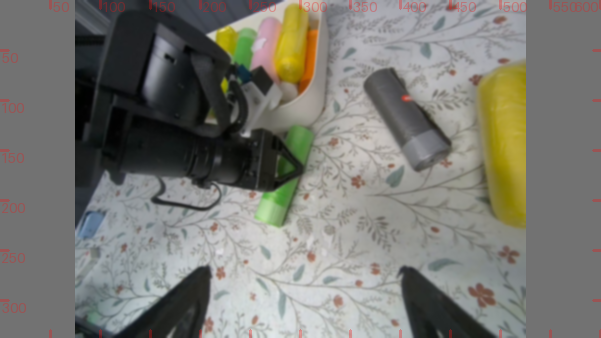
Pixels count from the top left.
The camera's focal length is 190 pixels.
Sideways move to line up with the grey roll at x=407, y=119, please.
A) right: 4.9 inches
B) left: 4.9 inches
A) right: 4.9 inches
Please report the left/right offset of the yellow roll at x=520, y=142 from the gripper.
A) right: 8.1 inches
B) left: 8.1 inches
A) right: 8.1 inches
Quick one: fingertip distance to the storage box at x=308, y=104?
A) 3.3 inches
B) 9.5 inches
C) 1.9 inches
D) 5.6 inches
B) 9.5 inches
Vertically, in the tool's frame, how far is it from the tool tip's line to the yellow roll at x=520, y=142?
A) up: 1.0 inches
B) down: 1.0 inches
A) up: 1.0 inches
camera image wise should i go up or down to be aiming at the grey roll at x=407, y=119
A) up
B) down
A) up
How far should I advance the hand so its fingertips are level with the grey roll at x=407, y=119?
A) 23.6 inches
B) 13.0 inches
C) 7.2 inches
C) 7.2 inches
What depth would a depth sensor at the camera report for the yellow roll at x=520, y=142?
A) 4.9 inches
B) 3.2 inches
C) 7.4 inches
C) 7.4 inches
